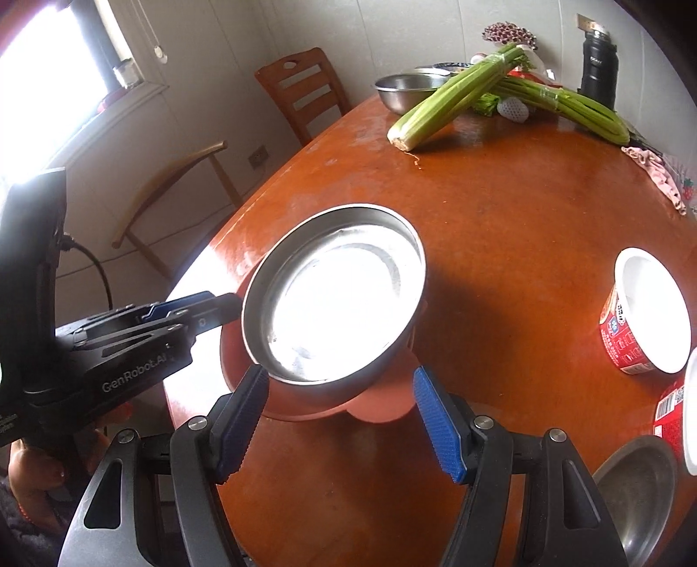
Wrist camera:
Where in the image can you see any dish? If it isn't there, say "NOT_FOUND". (336, 301)
